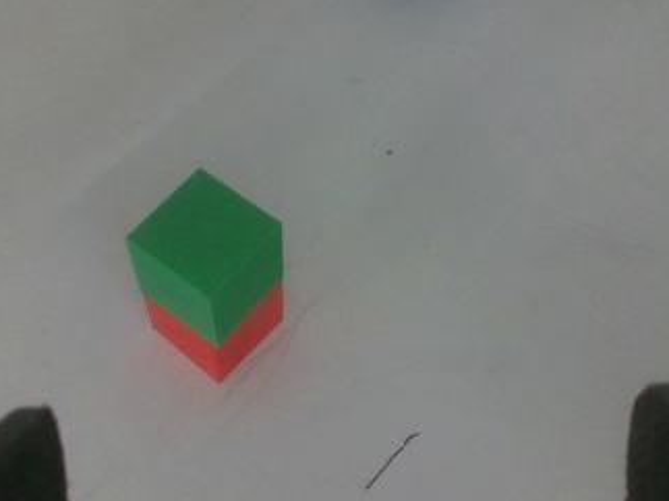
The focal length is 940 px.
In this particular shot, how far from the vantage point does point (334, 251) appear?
1.777 ft

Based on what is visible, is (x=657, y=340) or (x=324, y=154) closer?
(x=657, y=340)

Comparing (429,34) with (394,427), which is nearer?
(394,427)

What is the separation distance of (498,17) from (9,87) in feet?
1.081

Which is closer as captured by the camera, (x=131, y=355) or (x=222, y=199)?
(x=222, y=199)

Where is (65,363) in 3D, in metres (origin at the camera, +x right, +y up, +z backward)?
(-0.146, -0.061, -0.509)

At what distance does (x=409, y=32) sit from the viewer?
0.632 metres

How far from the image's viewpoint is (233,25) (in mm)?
641

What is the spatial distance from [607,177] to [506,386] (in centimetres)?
15.3

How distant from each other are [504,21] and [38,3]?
32.4 cm

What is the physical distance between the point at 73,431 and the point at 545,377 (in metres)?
0.249

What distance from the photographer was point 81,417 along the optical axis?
49.2 cm

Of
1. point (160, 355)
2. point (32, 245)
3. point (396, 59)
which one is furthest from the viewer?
point (396, 59)

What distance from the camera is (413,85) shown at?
607mm

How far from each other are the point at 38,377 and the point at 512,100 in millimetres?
331

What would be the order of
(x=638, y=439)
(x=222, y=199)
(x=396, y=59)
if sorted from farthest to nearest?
1. (x=396, y=59)
2. (x=222, y=199)
3. (x=638, y=439)

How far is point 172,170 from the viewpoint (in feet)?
1.892

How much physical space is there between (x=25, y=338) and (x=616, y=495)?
0.321m

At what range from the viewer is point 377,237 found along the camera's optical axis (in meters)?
0.546

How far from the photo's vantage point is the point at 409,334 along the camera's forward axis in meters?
0.513

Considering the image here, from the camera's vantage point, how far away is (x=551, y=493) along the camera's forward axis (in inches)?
18.34

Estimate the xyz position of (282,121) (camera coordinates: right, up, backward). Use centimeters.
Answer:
(-3.3, 8.3, -59.5)

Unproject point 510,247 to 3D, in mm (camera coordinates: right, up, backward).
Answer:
(101, 2, -540)
